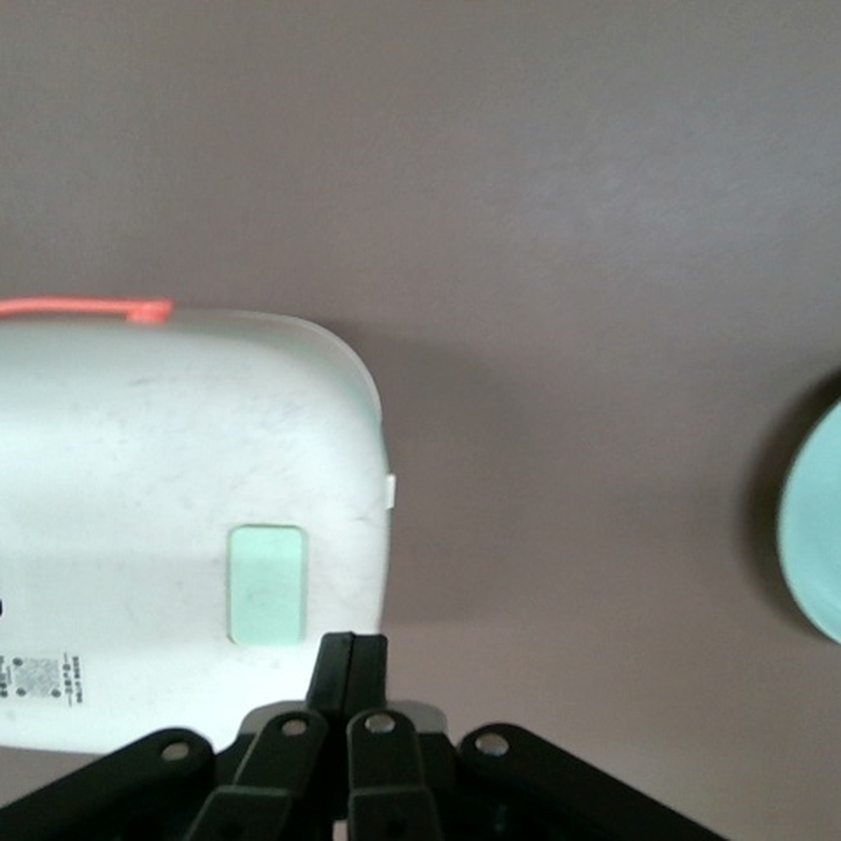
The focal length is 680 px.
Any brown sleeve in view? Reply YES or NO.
NO
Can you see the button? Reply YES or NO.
YES
